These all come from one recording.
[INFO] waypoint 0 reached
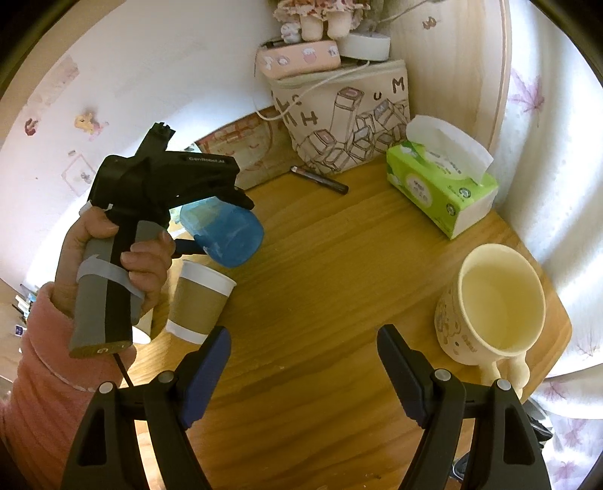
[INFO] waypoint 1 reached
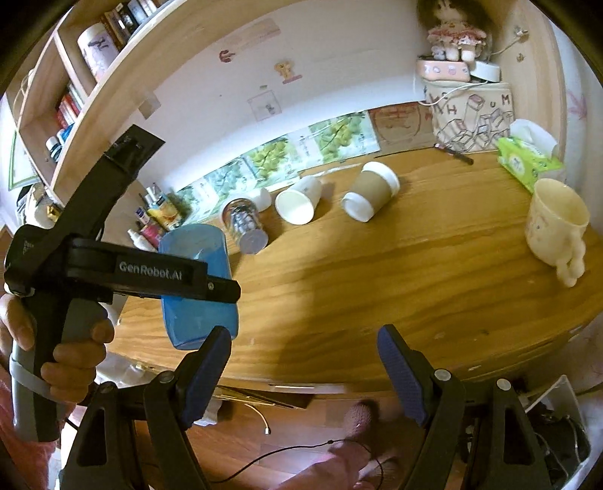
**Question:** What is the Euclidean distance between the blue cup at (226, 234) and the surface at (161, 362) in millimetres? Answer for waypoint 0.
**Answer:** about 200 mm

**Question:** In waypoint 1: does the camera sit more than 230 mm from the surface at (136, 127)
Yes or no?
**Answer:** no

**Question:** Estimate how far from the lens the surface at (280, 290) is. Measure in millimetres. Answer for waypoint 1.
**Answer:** about 340 mm

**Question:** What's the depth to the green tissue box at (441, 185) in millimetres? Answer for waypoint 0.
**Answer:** about 208 mm

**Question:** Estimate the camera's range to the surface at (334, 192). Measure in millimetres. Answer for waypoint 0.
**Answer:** about 323 mm

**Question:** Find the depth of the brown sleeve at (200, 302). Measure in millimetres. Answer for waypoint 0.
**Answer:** about 224 mm

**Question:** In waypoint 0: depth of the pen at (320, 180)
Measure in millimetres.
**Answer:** about 329 mm

